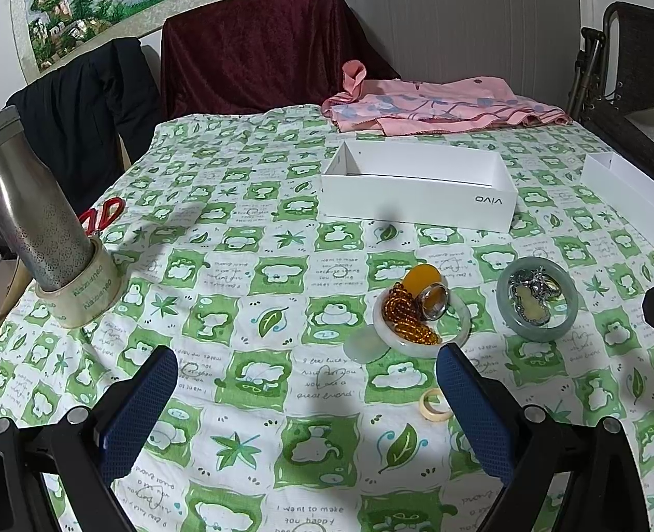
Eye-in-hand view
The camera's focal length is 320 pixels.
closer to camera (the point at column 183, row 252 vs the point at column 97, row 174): The point at column 183, row 252
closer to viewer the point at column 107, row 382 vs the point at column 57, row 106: The point at column 107, row 382
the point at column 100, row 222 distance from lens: 0.368 m
